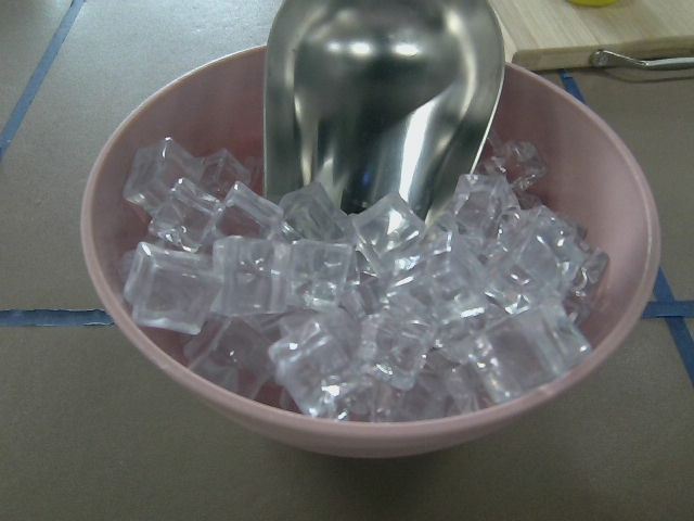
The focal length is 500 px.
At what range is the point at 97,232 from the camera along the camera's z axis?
0.180 m

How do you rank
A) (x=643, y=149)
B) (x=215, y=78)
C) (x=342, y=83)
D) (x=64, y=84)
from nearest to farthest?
1. (x=342, y=83)
2. (x=215, y=78)
3. (x=643, y=149)
4. (x=64, y=84)

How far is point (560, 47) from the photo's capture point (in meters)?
0.377

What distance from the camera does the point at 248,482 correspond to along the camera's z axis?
21.9 cm

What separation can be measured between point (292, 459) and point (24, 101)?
32.6 centimetres

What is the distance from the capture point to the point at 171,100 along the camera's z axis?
0.216 meters

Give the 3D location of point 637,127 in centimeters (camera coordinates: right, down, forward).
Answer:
(20.3, -9.5, 35.2)

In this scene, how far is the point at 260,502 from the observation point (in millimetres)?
215

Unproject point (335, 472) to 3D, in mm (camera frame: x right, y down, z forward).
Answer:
(-5, 92, 221)

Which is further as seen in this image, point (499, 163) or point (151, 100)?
point (499, 163)

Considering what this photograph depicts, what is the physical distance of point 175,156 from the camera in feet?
0.717

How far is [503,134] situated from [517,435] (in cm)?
14.0

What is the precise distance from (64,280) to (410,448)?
215mm

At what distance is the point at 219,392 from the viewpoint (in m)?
0.148

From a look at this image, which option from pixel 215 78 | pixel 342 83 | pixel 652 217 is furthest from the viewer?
pixel 215 78

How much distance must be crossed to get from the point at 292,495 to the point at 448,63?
19.1 centimetres

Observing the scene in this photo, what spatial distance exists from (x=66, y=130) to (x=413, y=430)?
32.1 cm

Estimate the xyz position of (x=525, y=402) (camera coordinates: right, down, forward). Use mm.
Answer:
(57, 45, 163)

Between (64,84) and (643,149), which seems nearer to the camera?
(643,149)

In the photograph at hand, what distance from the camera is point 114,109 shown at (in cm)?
36.0

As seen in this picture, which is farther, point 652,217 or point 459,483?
point 459,483

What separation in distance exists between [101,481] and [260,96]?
0.189m

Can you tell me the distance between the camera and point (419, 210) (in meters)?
0.221
